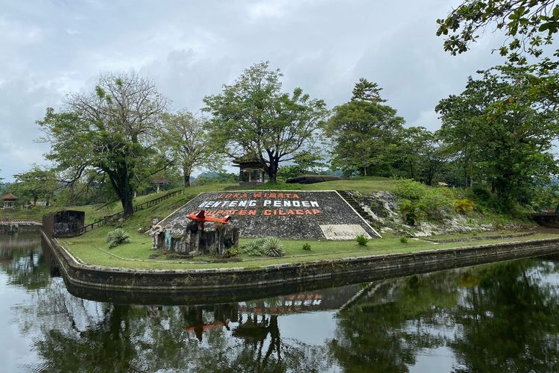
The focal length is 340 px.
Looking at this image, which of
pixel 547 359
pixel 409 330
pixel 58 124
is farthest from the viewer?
pixel 58 124

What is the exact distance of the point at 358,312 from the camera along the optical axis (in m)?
12.7

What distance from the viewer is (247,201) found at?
30328 millimetres

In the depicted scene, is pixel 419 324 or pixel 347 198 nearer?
pixel 419 324

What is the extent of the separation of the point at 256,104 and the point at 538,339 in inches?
1249

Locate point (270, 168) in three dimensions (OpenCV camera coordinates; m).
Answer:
(-1.00, -2.14, 39.53)

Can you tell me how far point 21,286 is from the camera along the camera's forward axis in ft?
58.2

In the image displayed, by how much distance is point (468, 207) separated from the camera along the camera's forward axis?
34625 millimetres

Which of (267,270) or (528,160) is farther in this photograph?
(528,160)

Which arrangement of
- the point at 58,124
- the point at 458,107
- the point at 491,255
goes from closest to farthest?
1. the point at 491,255
2. the point at 58,124
3. the point at 458,107

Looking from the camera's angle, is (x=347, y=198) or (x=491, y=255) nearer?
(x=491, y=255)

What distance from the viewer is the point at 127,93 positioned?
34.1 meters

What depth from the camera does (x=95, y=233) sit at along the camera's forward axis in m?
32.8

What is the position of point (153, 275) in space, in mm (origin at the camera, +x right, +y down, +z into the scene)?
(-5818, 4102, 15570)

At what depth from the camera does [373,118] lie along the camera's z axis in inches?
1816

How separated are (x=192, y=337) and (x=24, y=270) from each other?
17.7 metres

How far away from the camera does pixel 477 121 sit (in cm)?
3481

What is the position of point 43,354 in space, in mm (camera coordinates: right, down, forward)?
(-6678, 4758, 9570)

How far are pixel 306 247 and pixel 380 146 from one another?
2947cm

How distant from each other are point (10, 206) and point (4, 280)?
64.8 metres

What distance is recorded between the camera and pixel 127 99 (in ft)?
112

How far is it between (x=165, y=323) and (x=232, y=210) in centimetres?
1747

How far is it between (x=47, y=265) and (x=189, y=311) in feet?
53.9
